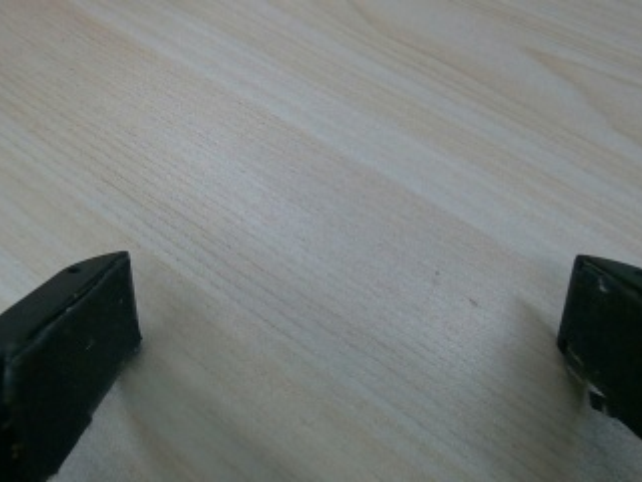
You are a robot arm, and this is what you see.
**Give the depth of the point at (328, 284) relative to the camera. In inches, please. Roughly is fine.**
approximately 5 in

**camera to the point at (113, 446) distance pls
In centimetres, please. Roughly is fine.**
approximately 11 cm

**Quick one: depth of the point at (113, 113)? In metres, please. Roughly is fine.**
approximately 0.15 m

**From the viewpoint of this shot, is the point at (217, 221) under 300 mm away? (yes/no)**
yes

